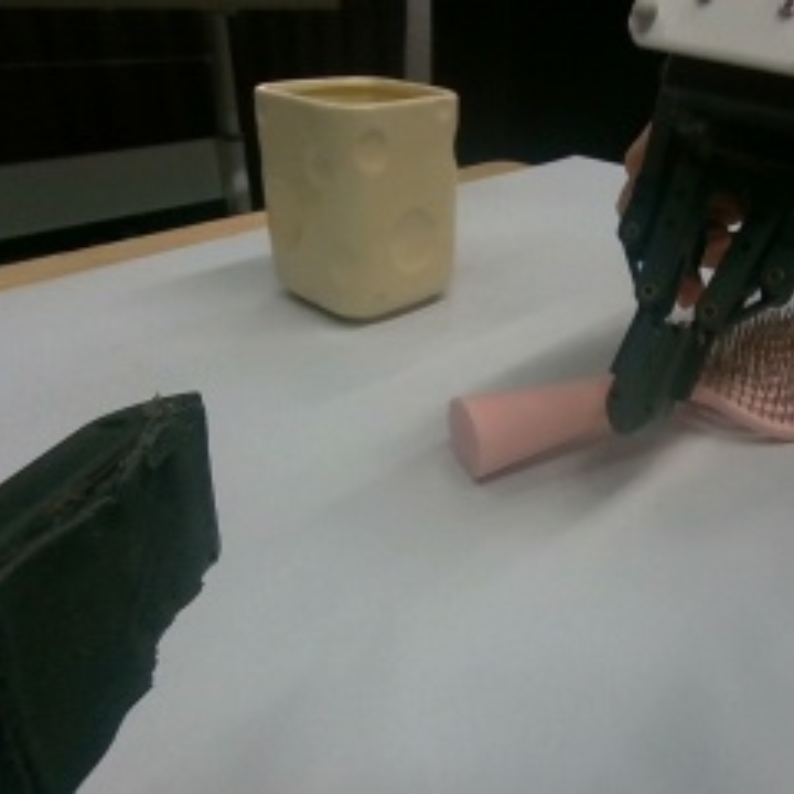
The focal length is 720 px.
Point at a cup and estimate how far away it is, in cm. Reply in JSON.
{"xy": [355, 130], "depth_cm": 32.6}
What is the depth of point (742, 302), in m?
0.231
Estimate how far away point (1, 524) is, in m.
0.063
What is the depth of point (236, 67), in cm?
175.0
